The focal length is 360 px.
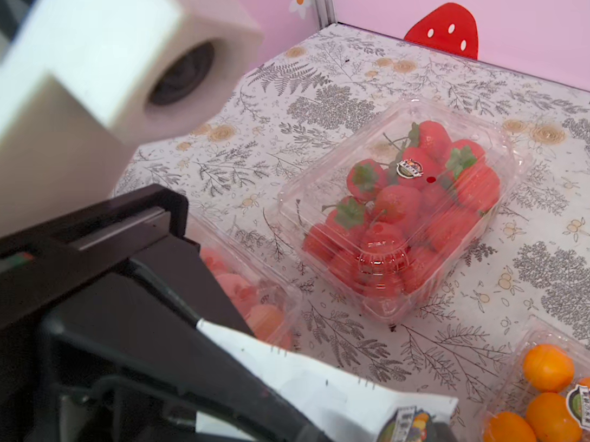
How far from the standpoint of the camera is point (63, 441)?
10.7 cm

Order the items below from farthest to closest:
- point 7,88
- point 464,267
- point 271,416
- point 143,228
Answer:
point 464,267 > point 143,228 > point 271,416 > point 7,88

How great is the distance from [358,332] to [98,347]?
9.68 inches

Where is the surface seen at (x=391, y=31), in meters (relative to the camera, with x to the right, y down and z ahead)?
(0.193, -0.348, 0.712)

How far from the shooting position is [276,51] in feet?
2.597

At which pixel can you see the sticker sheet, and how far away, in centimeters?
(310,384), 9.7 centimeters

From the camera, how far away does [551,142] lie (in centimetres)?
39.4

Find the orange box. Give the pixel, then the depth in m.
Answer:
(569, 429), 0.187 m

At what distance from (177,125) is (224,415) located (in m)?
0.068

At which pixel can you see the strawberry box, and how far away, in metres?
(399, 211), 0.301 metres

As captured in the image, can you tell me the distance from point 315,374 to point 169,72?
0.235ft

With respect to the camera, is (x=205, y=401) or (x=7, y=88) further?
(x=205, y=401)

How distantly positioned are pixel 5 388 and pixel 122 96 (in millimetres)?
69

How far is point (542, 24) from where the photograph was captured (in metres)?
0.473

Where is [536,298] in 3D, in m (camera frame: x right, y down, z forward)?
(0.210, 0.063, 0.279)

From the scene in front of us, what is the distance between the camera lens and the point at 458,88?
0.514 m

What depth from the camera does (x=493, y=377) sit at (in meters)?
0.250

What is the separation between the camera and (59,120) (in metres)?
0.084

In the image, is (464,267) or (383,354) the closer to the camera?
(383,354)

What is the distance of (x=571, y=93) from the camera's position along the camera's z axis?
44.5cm
